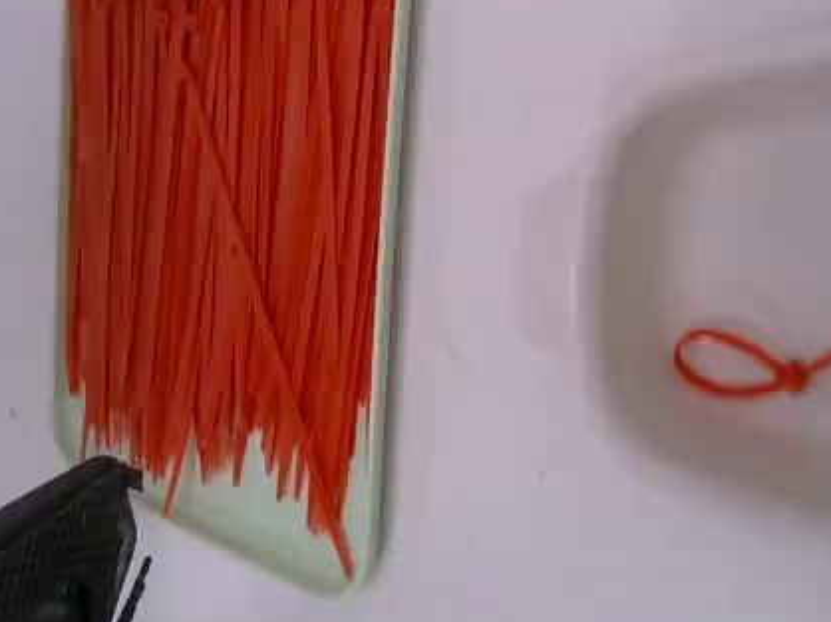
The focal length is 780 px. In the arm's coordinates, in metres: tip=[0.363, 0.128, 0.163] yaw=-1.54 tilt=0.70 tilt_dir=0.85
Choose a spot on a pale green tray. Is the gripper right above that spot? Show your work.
Pale green tray: pixel (245, 519)
Going straight down, the gripper lands at: (813, 313)
Gap right in the picture ≈ -0.284 m
Gap up in the picture ≈ -0.126 m
Picture right, in the arm's axes = (cos(yaw), sin(yaw)) = (cos(-1.54), sin(-1.54)) = (0.031, -1.000)
Picture up, in the arm's axes = (-sin(yaw), cos(yaw)) = (1.000, 0.031)
Move = gap right × picture right + gap up × picture up = -0.284 × (0.031, -1.000) + (-0.126) × (1.000, 0.031) = (-0.135, 0.280) m
New position = tip + move = (0.363, 0.128) + (-0.135, 0.280) = (0.228, 0.408) m
Length of the move = √((-0.135)² + 0.280²) = 0.311 m
Lined up (within 0.02 m)? 0.311 ≥ 0.02, so no
